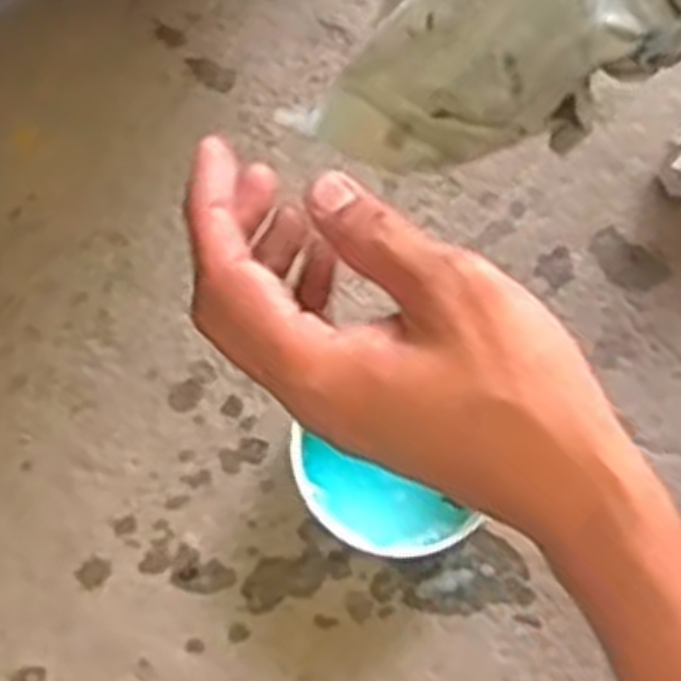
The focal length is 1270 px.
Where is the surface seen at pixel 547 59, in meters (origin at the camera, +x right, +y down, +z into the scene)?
(0.069, -0.093, 0.421)

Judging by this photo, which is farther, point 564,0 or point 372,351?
point 564,0

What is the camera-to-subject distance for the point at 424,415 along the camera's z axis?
0.369m

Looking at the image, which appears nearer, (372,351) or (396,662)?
(372,351)

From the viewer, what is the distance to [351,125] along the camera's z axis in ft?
1.489

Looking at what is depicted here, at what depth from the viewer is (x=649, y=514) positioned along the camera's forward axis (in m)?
0.373

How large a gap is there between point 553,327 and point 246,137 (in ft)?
1.450

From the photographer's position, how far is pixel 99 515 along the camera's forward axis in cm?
74.3

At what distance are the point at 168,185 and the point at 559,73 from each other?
400mm

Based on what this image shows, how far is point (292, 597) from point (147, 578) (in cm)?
8.4

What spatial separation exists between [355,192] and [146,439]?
15.10 inches

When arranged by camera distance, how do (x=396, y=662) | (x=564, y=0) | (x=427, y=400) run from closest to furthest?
(x=427, y=400), (x=564, y=0), (x=396, y=662)

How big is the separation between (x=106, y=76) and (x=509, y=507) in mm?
497

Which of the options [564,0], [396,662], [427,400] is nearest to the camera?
[427,400]

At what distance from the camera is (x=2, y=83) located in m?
0.776

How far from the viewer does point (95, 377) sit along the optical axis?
761 mm

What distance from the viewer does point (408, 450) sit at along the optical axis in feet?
1.235

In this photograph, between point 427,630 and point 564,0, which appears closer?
point 564,0

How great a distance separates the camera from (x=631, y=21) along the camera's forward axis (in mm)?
412

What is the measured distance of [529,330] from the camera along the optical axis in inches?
14.74

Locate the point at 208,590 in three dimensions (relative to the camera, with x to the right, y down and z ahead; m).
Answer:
(-0.076, 0.143, 0.739)

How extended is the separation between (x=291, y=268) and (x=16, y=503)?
352mm

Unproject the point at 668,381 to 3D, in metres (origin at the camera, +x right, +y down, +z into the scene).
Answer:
(0.193, 0.023, 0.763)
